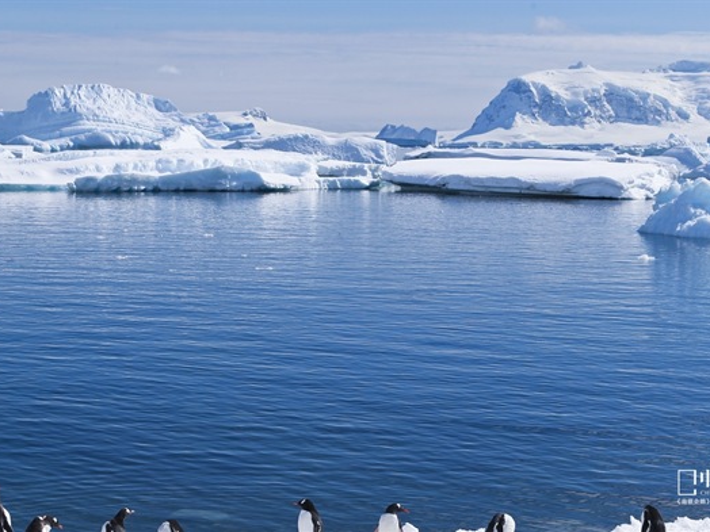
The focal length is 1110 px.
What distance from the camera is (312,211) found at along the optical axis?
69.5 m

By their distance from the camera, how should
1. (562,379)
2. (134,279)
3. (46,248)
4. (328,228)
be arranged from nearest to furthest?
1. (562,379)
2. (134,279)
3. (46,248)
4. (328,228)

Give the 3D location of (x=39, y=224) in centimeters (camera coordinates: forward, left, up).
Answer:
(5680, 1611, 215)

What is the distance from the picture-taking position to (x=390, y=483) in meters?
16.5

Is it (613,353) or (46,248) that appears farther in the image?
(46,248)

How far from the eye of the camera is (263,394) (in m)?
21.2

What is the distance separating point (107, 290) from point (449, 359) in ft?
45.2

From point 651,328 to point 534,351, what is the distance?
17.1 feet

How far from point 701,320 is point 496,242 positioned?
66.5 feet

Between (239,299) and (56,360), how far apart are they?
9345 mm

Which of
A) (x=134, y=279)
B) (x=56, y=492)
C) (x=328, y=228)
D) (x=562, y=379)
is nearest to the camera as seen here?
(x=56, y=492)

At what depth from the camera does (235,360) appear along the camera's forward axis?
24.2 m

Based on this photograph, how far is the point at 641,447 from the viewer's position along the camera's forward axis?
1840 cm

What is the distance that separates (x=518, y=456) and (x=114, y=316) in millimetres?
15054

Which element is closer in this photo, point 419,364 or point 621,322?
point 419,364

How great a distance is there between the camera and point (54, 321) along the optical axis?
28.7 meters

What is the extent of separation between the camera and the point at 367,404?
811 inches

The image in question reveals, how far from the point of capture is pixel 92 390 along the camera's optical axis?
70.5 feet

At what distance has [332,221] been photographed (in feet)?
204

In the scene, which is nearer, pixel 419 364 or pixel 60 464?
pixel 60 464

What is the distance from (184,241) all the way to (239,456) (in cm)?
3246

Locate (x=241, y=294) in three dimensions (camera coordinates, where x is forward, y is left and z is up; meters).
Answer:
(33.86, 3.46, -0.87)

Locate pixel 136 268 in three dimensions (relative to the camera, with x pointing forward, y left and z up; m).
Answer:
(39.63, 7.82, -0.10)
